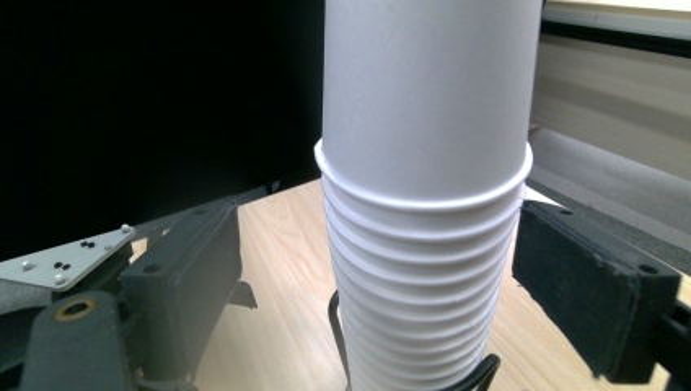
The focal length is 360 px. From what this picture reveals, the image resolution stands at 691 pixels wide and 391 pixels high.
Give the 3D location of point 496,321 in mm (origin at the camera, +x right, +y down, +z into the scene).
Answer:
(154, 129, 358)

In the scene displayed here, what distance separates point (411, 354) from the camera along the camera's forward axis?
0.170m

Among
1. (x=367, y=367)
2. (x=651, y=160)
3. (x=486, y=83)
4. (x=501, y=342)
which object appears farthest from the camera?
(x=651, y=160)

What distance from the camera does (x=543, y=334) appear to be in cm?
34.3

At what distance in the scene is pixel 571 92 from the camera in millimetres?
1385

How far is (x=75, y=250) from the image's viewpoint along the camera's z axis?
253mm

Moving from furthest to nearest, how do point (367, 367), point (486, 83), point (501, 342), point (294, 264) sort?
point (294, 264)
point (501, 342)
point (367, 367)
point (486, 83)

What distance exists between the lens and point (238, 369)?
1.109 ft

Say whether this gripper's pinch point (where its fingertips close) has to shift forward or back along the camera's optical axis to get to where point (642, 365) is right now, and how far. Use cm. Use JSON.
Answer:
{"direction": "back", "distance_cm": 4.3}

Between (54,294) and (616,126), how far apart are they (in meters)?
1.611

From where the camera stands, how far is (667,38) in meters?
0.799

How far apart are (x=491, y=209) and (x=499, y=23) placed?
61mm

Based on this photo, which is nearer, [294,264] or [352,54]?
[352,54]

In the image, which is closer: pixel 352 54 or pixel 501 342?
pixel 352 54

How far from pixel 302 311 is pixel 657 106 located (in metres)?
1.394

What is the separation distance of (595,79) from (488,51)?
153.4 centimetres

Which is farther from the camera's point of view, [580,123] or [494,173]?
[580,123]

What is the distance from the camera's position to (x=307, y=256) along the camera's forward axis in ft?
1.483

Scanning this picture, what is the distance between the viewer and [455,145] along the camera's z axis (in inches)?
4.52

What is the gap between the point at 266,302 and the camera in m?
0.400

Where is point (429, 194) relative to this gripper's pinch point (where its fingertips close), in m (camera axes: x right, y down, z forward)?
(0.020, -0.007, 0.011)

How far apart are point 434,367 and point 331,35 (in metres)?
0.159

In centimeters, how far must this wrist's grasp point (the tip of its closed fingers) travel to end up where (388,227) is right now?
2.2

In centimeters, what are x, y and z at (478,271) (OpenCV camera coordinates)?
(5.4, 3.1, 14.4)

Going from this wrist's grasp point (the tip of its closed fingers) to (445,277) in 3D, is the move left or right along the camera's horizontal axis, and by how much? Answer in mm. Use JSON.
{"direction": "right", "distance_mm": 32}

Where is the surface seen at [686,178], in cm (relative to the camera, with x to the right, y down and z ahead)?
(112.6, -5.5, 116.0)

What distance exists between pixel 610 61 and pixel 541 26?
1.296 feet
